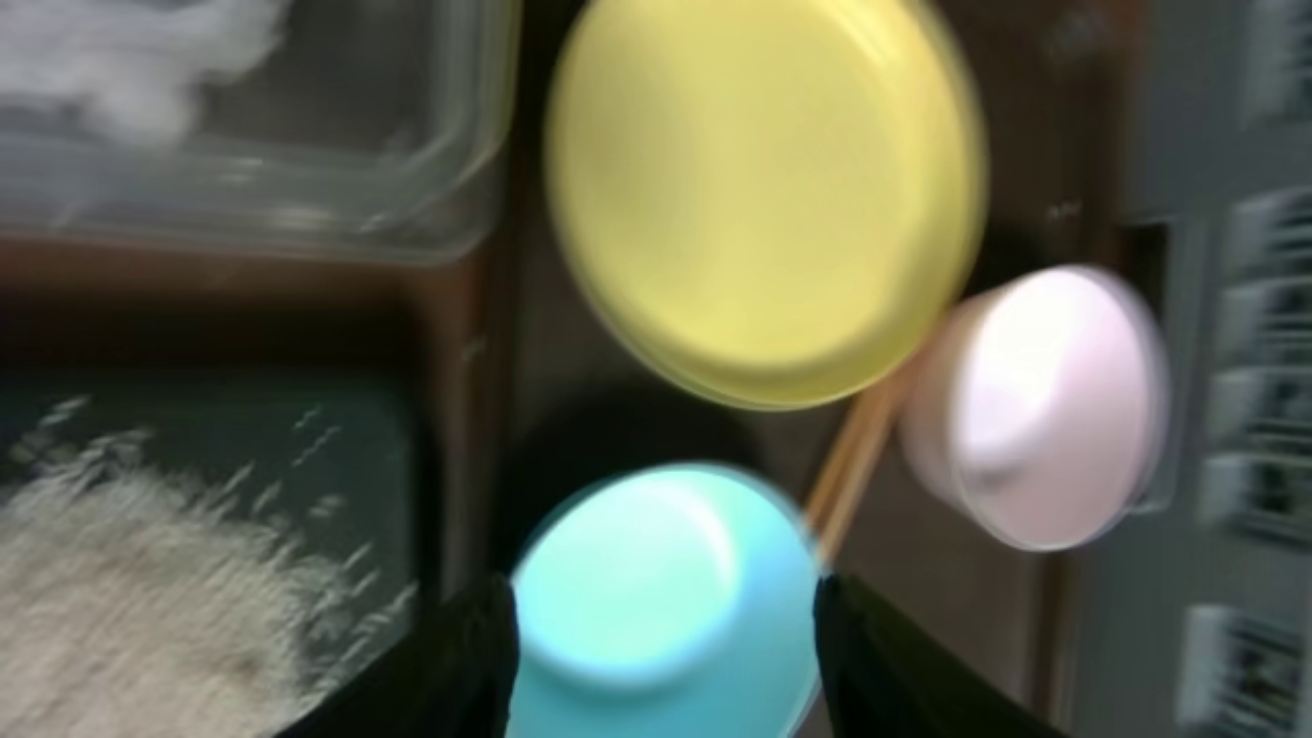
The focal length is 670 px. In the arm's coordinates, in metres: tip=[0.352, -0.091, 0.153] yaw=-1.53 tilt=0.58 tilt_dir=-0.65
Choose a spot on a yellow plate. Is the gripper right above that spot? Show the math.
Yellow plate: pixel (767, 160)
Where the gripper would land: (489, 455)
Error right in the image ~ 0.110 m
Error up in the image ~ 0.117 m
Image right, in the arm's axes = (cos(yaw), sin(yaw)) = (cos(-1.53), sin(-1.53)) = (0.041, -0.999)
Image up, in the arm's axes = (-sin(yaw), cos(yaw)) = (0.999, 0.041)
Move = error right * image right + error up * image up = 0.110 * (0.041, -0.999) + 0.117 * (0.999, 0.041) = (0.121, -0.105) m
Goal = tip + move = (0.352, -0.091) + (0.121, -0.105) = (0.473, -0.196) m
Length of the move = sqrt(0.121**2 + (-0.105)**2) = 0.160 m
Lined up (within 0.02 m)? 0.160 >= 0.02, so no
